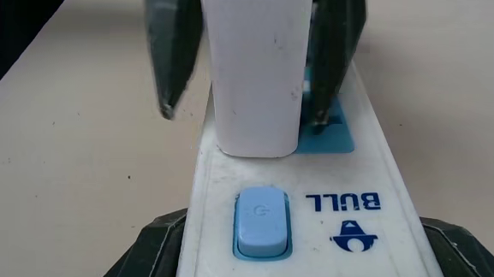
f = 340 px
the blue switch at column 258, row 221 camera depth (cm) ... 7.3
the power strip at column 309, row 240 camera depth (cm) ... 7.3
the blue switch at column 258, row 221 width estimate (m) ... 0.012
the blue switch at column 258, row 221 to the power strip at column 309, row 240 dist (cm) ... 1.2
